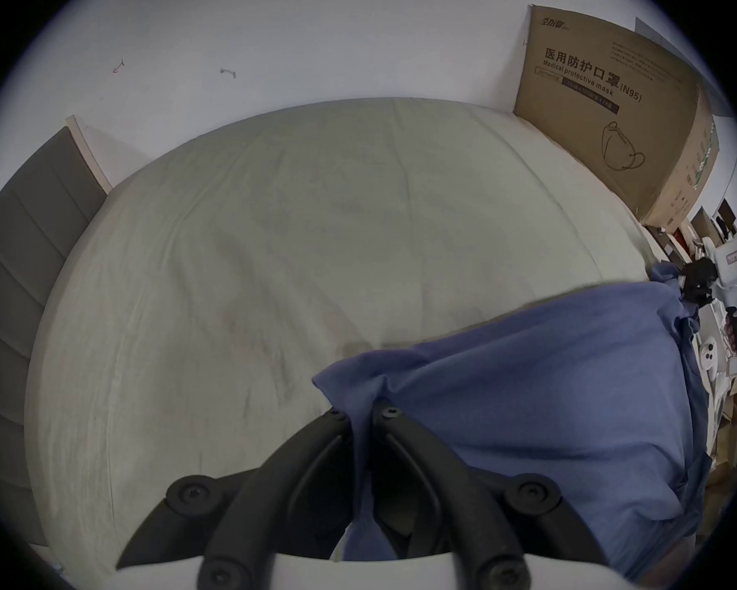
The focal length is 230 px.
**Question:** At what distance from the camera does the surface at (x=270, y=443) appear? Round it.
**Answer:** approximately 11 centimeters

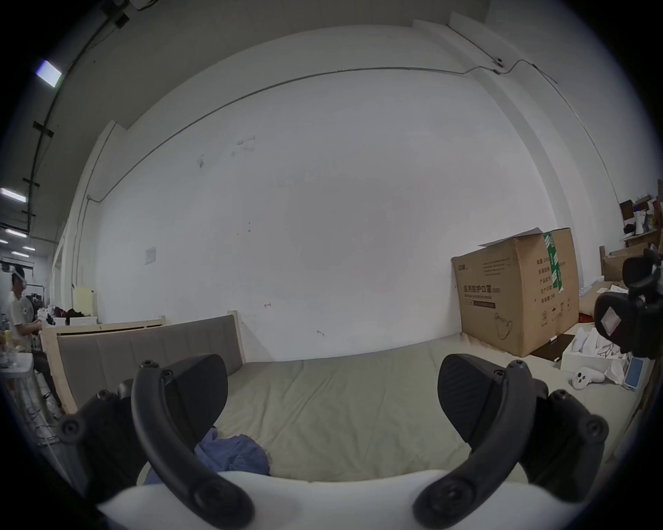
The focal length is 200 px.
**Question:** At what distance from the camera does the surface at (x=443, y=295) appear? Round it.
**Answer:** approximately 113 centimeters

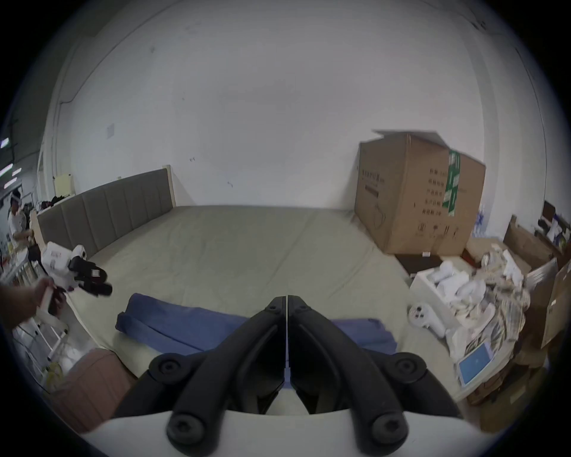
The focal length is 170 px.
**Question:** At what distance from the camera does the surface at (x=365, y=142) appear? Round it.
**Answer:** approximately 88 centimeters

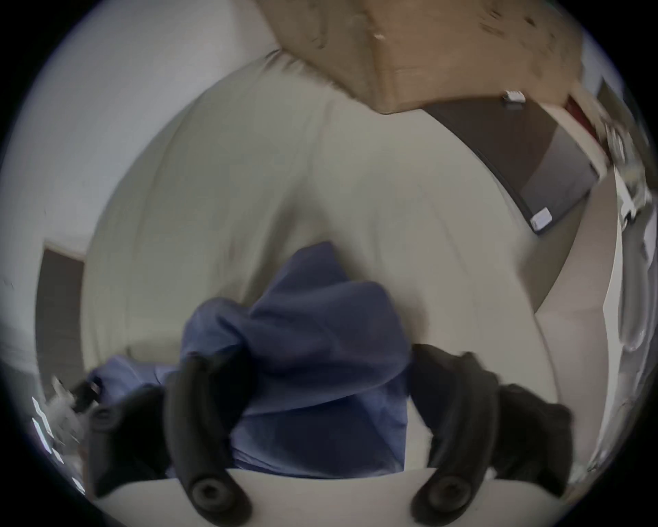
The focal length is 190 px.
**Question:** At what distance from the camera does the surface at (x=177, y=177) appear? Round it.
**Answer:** approximately 20 centimeters

